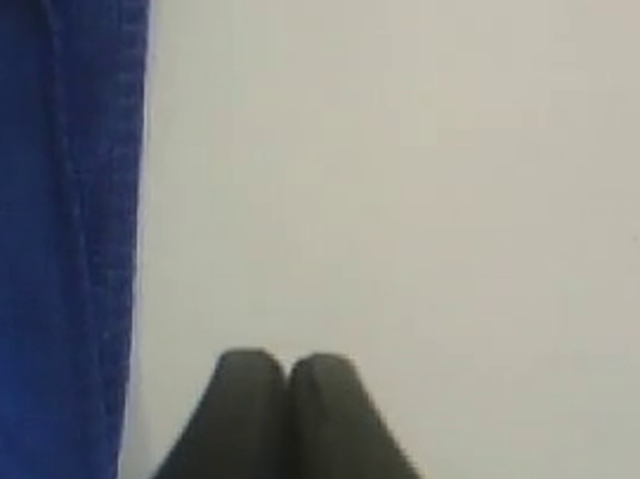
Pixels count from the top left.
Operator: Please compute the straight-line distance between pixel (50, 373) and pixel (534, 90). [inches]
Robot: 4
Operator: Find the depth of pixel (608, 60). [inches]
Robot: 8
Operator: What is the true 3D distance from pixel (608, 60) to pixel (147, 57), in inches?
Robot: 3
